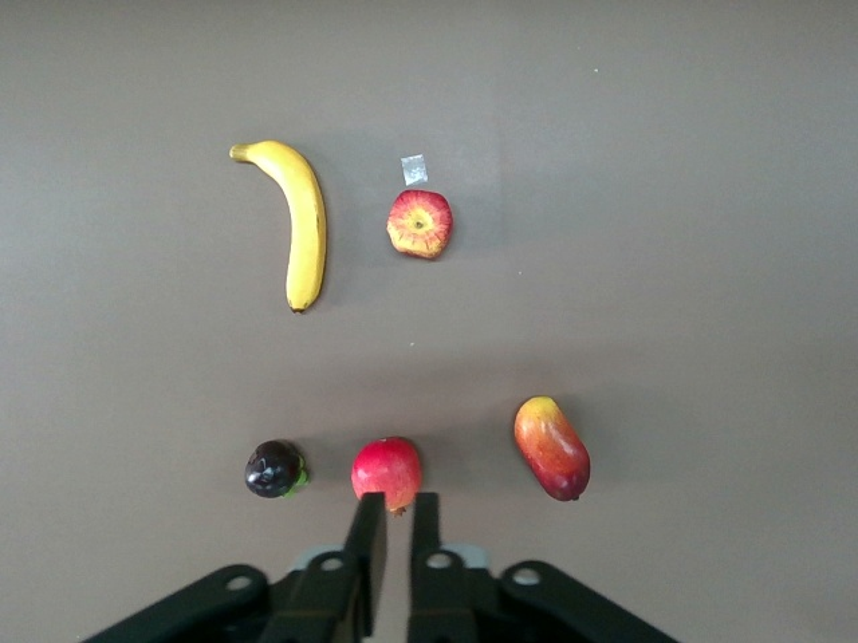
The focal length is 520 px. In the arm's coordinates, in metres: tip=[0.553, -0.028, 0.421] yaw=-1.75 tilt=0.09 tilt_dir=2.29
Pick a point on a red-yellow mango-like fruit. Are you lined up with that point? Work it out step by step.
Red-yellow mango-like fruit: at (555, 454)
Spot straight below the gripper: (446, 321)
Error right in the image ≈ 0.114 m
Error up in the image ≈ -0.135 m
Image right, in the arm's axes = (cos(yaw), sin(yaw)) = (cos(-1.75), sin(-1.75)) = (-0.178, -0.984)
Image up, in the arm's axes = (-sin(yaw), cos(yaw)) = (0.984, -0.178)
Move = error right * image right + error up * image up = 0.114 * (-0.178, -0.984) + (-0.135) * (0.984, -0.178) = (-0.153, -0.088) m
Goal = tip + move = (0.553, -0.028) + (-0.153, -0.088) = (0.400, -0.116) m
Distance to move = sqrt((-0.153)^2 + (-0.088)^2) = 0.177 m
Lined up (within 0.02 m)? 0.177 >= 0.02, so no
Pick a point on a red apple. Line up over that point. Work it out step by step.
Red apple: at (421, 215)
Spot straight below the gripper: (446, 321)
Error right in the image ≈ -0.021 m
Error up in the image ≈ 0.116 m
Image right, in the arm's axes = (cos(yaw), sin(yaw)) = (cos(-1.75), sin(-1.75)) = (-0.178, -0.984)
Image up, in the arm's axes = (-sin(yaw), cos(yaw)) = (0.984, -0.178)
Move = error right * image right + error up * image up = -0.021 * (-0.178, -0.984) + 0.116 * (0.984, -0.178) = (0.118, 0.000) m
Goal = tip + move = (0.553, -0.028) + (0.118, 0.000) = (0.671, -0.028) m
Distance to move = sqrt(0.118^2 + 0.000^2) = 0.118 m
Lined up to begin with (within 0.02 m)? 0.118 >= 0.02, so no
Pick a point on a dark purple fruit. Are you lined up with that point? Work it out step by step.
Dark purple fruit: at (275, 472)
Spot straight below the gripper: (446, 321)
Error right in the image ≈ -0.187 m
Error up in the image ≈ -0.154 m
Image right, in the arm's axes = (cos(yaw), sin(yaw)) = (cos(-1.75), sin(-1.75)) = (-0.178, -0.984)
Image up, in the arm's axes = (-sin(yaw), cos(yaw)) = (0.984, -0.178)
Move = error right * image right + error up * image up = -0.187 * (-0.178, -0.984) + (-0.154) * (0.984, -0.178) = (-0.118, 0.211) m
Goal = tip + move = (0.553, -0.028) + (-0.118, 0.211) = (0.435, 0.183) m
Distance to move = sqrt((-0.118)^2 + 0.211^2) = 0.242 m
Lined up (within 0.02 m)? 0.242 >= 0.02, so no
